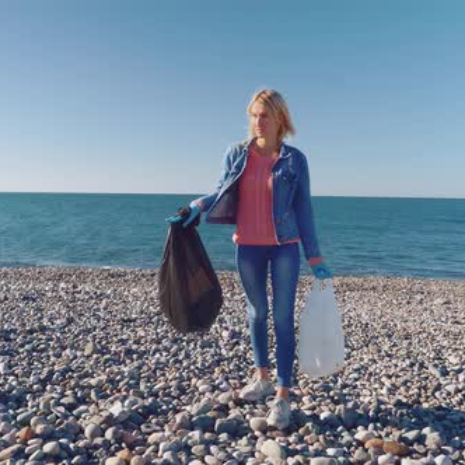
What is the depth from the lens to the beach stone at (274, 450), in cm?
335.7
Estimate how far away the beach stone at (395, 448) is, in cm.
343.8
